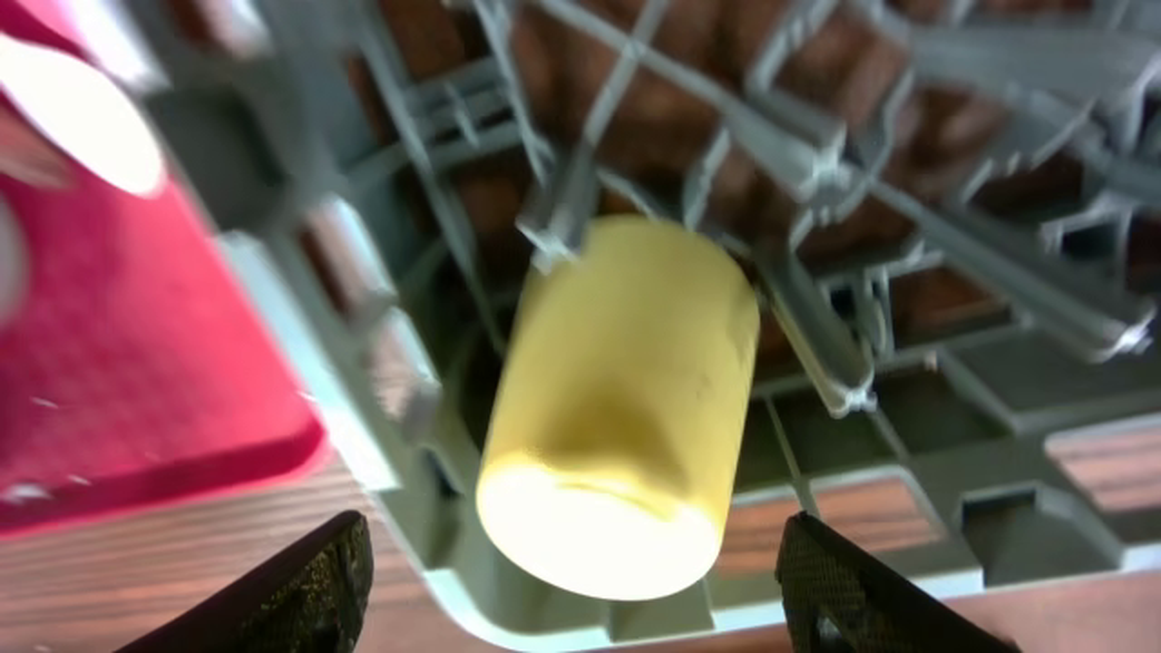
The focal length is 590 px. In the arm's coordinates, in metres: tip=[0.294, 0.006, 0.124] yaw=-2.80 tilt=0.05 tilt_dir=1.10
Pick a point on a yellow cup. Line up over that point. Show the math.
Yellow cup: at (617, 409)
Where the gripper would land: (583, 381)
Error right in the picture ≈ 0.008 m
Error up in the picture ≈ -0.004 m
Picture right, in the arm's axes = (cos(yaw), sin(yaw)) = (cos(-2.80), sin(-2.80)) = (-0.942, -0.335)
Picture up, in the arm's axes = (-sin(yaw), cos(yaw)) = (0.335, -0.942)
Move = error right × picture right + error up × picture up = 0.008 × (-0.942, -0.335) + (-0.004) × (0.335, -0.942) = (-0.009, 0.001) m
Goal = tip + move = (0.294, 0.006) + (-0.009, 0.001) = (0.285, 0.007) m
Length of the move = √((-0.009)² + 0.001²) = 0.009 m
Lined up before the move (within 0.02 m)? 0.009 < 0.02, so yes
